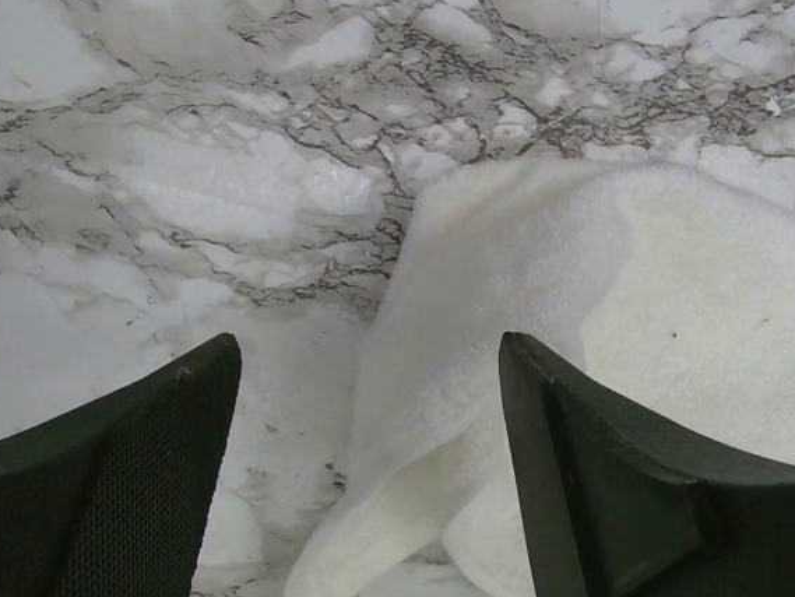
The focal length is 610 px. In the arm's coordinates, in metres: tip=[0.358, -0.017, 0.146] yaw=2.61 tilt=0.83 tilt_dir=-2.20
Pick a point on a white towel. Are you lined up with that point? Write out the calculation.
White towel: pixel (661, 276)
Spot straight below the gripper: (348, 295)
Gap right in the image ≈ 0.145 m
Gap up in the image ≈ 0.008 m
Image right, in the arm's axes = (cos(yaw), sin(yaw)) = (cos(2.61), sin(2.61)) = (-0.862, 0.507)
Image up, in the arm's axes = (-sin(yaw), cos(yaw)) = (-0.507, -0.862)
Move = gap right * image right + gap up * image up = 0.145 * (-0.862, 0.507) + 0.008 * (-0.507, -0.862) = (-0.129, 0.067) m
Goal = tip + move = (0.358, -0.017) + (-0.129, 0.067) = (0.229, 0.050) m
Distance to move = sqrt((-0.129)^2 + 0.067^2) = 0.145 m
Lined up (within 0.02 m)? 0.145 >= 0.02, so no
